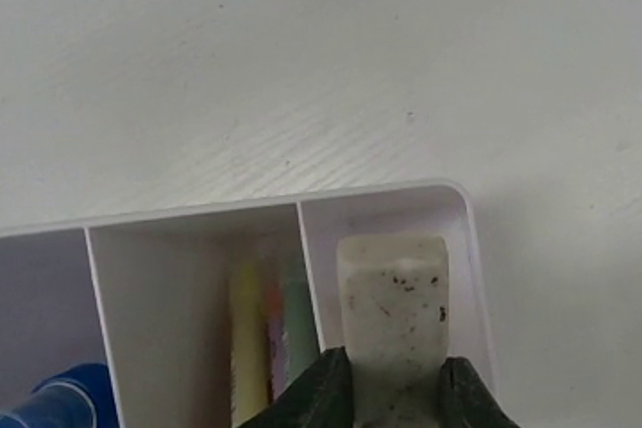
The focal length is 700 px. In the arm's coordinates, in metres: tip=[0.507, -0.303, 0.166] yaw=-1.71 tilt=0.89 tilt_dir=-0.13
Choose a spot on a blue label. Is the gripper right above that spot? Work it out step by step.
Blue label: at (43, 418)
Going straight down, the gripper lands at: (394, 368)
Offset right in the picture ≈ -0.085 m
Offset up in the picture ≈ -0.014 m
Picture right, in the arm's axes = (cos(yaw), sin(yaw)) = (cos(-1.71), sin(-1.71)) = (-0.139, -0.990)
Picture up, in the arm's axes = (-sin(yaw), cos(yaw)) = (0.990, -0.139)
Move = offset right × picture right + offset up × picture up = -0.085 × (-0.139, -0.990) + (-0.014) × (0.990, -0.139) = (-0.002, 0.086) m
Target = tip + move = (0.507, -0.303) + (-0.002, 0.086) = (0.505, -0.217) m
Length of the move = √((-0.002)² + 0.086²) = 0.086 m
Lined up (within 0.02 m)? 0.086 ≥ 0.02, so no
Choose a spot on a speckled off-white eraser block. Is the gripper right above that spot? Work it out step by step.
Speckled off-white eraser block: at (394, 317)
Going straight down, the gripper lands at: (394, 368)
Offset right in the picture ≈ 0.000 m
Offset up in the picture ≈ 0.011 m
Picture right, in the arm's axes = (cos(yaw), sin(yaw)) = (cos(-1.71), sin(-1.71)) = (-0.139, -0.990)
Picture up, in the arm's axes = (-sin(yaw), cos(yaw)) = (0.990, -0.139)
Move = offset right × picture right + offset up × picture up = 0.000 × (-0.139, -0.990) + 0.011 × (0.990, -0.139) = (0.011, -0.002) m
Target = tip + move = (0.507, -0.303) + (0.011, -0.002) = (0.518, -0.305) m
Length of the move = √(0.011² + (-0.002)²) = 0.011 m
Lined up (within 0.02 m)? 0.011 < 0.02, so yes
